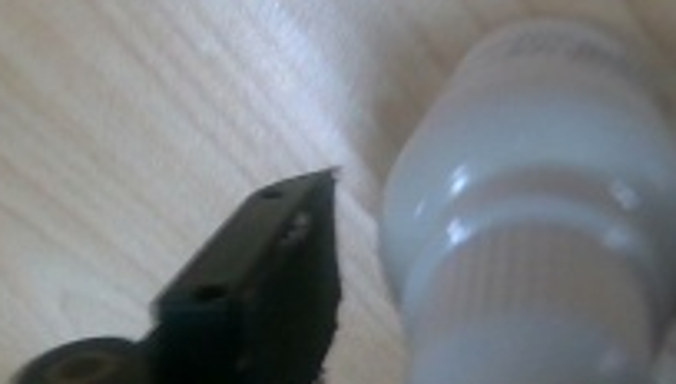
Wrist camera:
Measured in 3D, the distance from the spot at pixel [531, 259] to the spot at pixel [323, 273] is 1.5 in.
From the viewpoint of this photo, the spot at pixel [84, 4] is 4.8 in away.
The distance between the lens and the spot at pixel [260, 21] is 4.6 in.
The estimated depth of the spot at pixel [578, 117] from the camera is 2.7 in.
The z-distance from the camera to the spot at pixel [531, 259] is 2.4 in.
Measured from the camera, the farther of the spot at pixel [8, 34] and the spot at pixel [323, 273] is the spot at pixel [8, 34].
